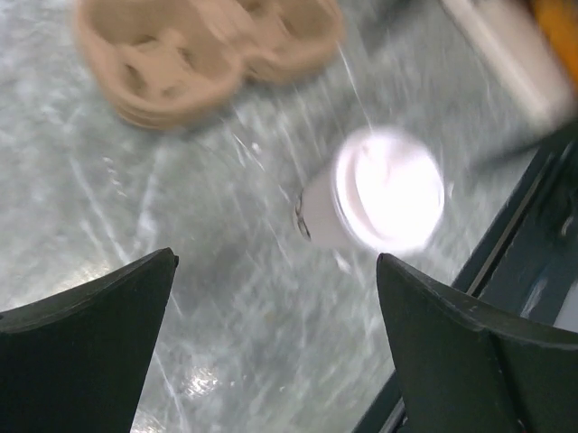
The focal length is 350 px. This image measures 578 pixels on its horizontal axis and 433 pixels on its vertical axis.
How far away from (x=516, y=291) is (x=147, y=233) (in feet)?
1.404

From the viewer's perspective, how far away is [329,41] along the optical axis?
31.3 centimetres

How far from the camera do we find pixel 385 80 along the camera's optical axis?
416 mm

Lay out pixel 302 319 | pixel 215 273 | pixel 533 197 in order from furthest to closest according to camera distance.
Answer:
pixel 533 197 → pixel 302 319 → pixel 215 273

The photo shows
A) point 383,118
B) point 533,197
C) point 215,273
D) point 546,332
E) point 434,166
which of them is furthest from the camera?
point 533,197

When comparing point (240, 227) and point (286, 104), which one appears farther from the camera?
point (286, 104)

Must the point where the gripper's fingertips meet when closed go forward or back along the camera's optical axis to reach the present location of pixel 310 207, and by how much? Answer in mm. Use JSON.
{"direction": "forward", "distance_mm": 146}

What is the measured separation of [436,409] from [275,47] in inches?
12.78

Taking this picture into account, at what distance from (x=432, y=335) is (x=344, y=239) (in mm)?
169

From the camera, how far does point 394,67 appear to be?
1.396ft

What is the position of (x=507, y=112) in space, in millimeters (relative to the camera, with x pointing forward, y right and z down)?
(493, 309, -150)

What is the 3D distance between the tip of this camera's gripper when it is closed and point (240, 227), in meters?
0.172

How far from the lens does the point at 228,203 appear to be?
1.039 ft

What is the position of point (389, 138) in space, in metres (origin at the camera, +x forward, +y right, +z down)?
(0.242, 0.070, -0.055)

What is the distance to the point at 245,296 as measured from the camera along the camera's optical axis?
1.007 ft

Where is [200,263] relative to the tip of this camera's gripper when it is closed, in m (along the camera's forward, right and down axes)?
(0.148, -0.068, 0.020)

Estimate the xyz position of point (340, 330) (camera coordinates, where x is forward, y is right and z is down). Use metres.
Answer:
(0.335, 0.050, 0.106)

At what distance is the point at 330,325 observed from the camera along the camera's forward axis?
1.092 ft

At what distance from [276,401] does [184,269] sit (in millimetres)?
138

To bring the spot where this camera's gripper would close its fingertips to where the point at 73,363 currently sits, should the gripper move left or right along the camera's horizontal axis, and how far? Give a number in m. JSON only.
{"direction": "left", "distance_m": 0.044}

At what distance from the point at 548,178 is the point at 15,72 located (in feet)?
2.070

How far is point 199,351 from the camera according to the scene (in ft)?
0.935

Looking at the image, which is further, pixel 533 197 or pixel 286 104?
pixel 533 197

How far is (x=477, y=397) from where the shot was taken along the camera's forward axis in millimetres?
71

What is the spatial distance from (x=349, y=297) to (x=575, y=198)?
1.278 ft

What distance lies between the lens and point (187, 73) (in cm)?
29.3
